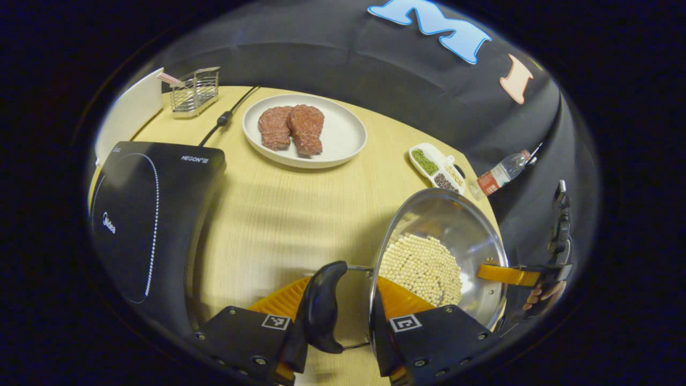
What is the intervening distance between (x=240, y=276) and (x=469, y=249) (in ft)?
1.074

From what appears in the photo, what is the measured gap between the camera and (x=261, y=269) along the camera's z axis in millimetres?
139

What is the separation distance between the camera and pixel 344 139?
0.277m

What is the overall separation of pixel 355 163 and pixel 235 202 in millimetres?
188

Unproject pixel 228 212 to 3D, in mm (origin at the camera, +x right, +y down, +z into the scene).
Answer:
(-123, 19, 154)

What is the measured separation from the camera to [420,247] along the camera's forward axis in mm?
214

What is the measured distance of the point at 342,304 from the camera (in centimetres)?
15.2

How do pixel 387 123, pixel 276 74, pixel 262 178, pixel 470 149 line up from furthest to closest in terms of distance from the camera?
pixel 470 149
pixel 387 123
pixel 276 74
pixel 262 178

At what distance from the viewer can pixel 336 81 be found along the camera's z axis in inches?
13.27

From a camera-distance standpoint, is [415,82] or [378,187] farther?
[415,82]

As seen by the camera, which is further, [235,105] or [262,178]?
[235,105]

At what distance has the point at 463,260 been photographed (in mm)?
219

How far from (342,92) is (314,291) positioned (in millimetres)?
468

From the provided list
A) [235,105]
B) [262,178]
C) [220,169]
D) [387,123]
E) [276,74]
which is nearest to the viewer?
[220,169]

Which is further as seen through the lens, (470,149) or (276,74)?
(470,149)

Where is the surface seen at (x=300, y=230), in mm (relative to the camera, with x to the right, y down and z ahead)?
(-45, 42, 179)

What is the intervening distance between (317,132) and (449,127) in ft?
1.580

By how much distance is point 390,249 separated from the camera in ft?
0.644

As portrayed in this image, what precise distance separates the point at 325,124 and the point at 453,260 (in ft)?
1.139

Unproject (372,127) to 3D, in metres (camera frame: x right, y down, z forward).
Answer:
(0.070, -0.183, 0.365)

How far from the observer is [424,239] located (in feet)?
0.731

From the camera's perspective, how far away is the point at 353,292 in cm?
16.3

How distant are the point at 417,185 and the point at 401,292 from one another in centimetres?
25.7
